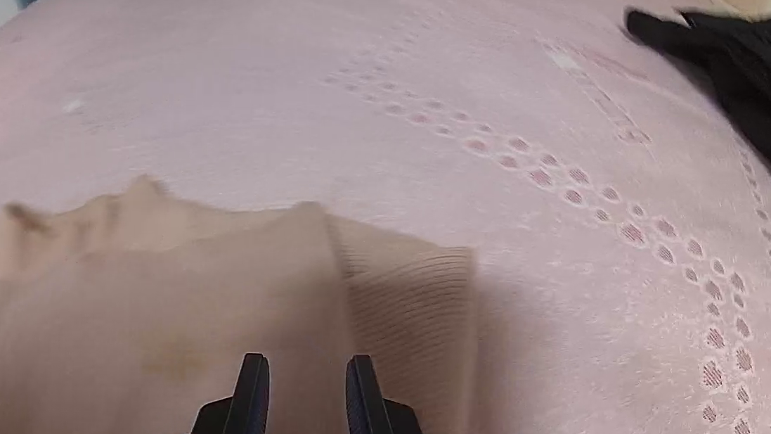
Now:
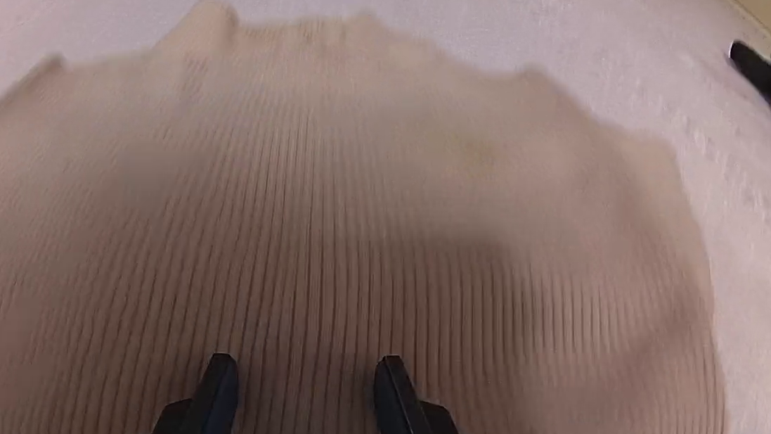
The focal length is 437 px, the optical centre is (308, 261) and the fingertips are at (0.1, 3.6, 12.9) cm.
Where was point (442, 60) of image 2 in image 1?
[209, 217]
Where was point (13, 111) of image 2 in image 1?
out of view
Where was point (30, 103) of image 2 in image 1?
out of view
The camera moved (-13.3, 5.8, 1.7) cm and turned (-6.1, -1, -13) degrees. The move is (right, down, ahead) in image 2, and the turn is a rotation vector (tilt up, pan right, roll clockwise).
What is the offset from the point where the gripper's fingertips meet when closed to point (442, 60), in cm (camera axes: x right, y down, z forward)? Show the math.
Same point in image 1: (209, 217)
Lens distortion: too large to triangulate
Depth by eye ~ 22.8 cm
Right of the camera ~ 7.9 cm
Down from the camera ~ -11.7 cm
Offset = (right, down, depth) - fingertips = (7.9, -11.7, 22.8) - (0.1, 3.6, 12.9) = (7.8, -15.3, 9.9) cm
Would closing now pinch that exact spot? no
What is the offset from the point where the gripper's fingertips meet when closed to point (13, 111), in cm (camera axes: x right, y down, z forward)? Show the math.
Same point in image 1: out of view, so can't triangulate
Depth by eye ~ 19.3 cm
Right of the camera ~ -16.5 cm
Down from the camera ~ -8.4 cm
Offset = (right, down, depth) - fingertips = (-16.5, -8.4, 19.3) - (0.1, 3.6, 12.9) = (-16.6, -12.0, 6.4) cm
Would closing now pinch that exact spot? no
